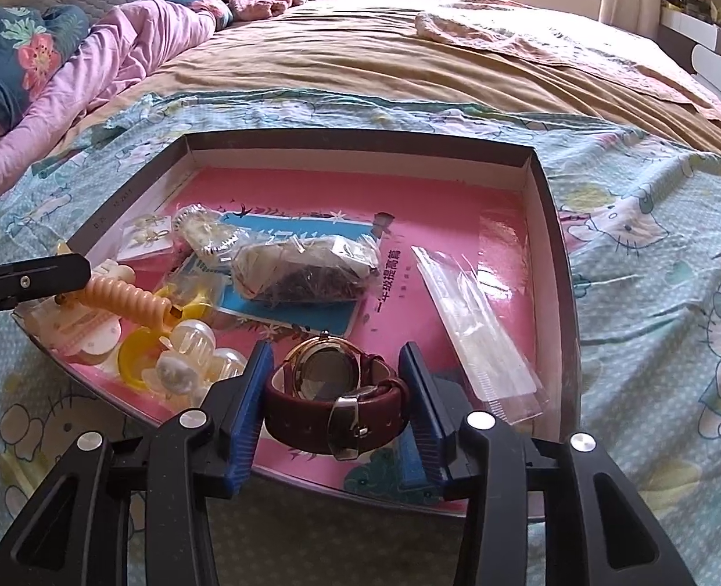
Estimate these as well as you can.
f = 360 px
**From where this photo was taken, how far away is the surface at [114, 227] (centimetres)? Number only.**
22.7

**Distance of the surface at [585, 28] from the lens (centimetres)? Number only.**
75.1

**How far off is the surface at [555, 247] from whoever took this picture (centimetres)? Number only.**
16.1

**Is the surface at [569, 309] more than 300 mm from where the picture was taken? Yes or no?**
no

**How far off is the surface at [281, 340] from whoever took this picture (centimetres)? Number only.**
17.5

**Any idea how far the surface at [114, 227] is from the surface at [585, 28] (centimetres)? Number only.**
135.7

